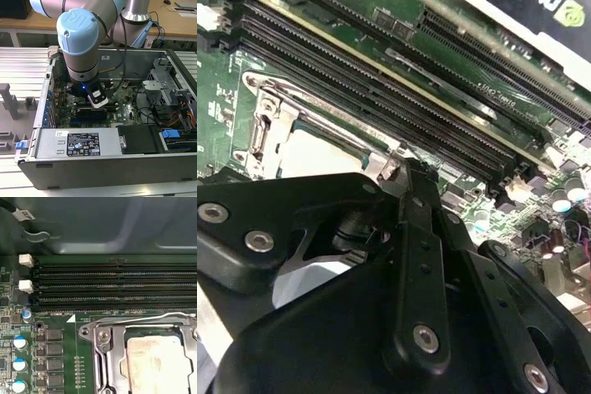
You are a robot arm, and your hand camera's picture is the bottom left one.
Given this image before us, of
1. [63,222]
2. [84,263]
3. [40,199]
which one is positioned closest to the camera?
[40,199]

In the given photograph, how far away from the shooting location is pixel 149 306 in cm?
20.2

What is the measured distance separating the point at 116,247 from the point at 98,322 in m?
0.063

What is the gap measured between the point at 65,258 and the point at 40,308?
4.6 cm

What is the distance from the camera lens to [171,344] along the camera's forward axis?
7.34 inches

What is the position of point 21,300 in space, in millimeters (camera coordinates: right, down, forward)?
(-51, 3, 175)

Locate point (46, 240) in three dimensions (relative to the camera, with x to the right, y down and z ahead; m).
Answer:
(-0.038, -0.040, 0.198)

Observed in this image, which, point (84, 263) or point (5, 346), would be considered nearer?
point (5, 346)

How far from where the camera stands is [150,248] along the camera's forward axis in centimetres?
21.6

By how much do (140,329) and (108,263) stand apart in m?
0.057

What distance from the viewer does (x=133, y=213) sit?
179 millimetres

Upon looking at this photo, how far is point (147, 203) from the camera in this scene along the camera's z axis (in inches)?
6.68

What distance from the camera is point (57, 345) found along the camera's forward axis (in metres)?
0.178

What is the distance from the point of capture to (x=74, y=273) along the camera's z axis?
0.205 m

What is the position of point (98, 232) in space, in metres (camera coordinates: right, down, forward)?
(0.000, -0.045, 0.198)

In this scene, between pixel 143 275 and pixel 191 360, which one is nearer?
pixel 191 360

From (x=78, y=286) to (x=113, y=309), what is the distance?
3.1 centimetres

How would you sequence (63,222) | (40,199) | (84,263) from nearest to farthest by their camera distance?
1. (40,199)
2. (63,222)
3. (84,263)

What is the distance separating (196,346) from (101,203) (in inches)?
4.56

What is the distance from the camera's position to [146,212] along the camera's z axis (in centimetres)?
17.8

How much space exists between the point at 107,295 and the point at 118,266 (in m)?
0.026

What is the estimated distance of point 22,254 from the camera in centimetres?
20.8

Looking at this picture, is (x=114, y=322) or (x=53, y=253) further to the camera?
(x=53, y=253)
